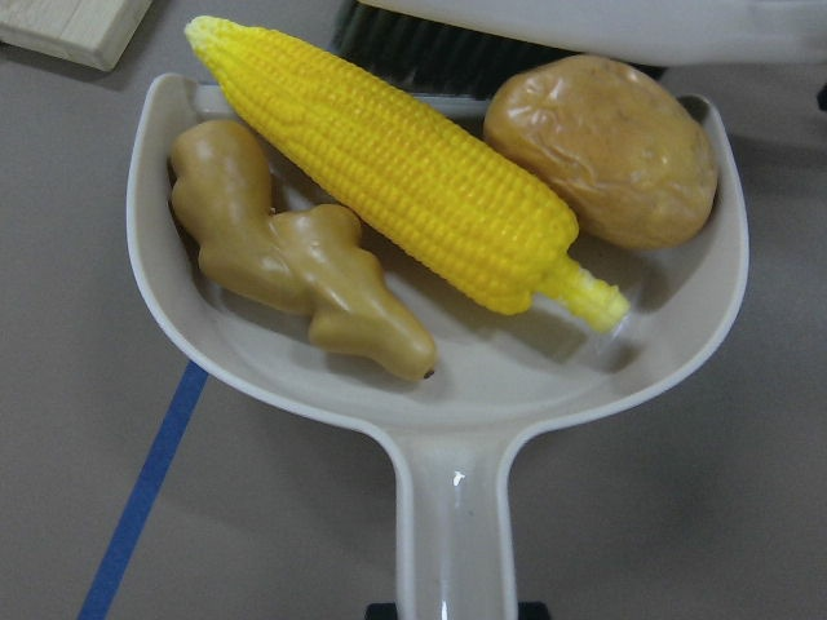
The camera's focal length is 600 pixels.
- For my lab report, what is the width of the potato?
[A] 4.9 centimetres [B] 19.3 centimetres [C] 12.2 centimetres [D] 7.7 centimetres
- A
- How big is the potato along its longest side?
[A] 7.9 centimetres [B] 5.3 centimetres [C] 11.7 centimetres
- A
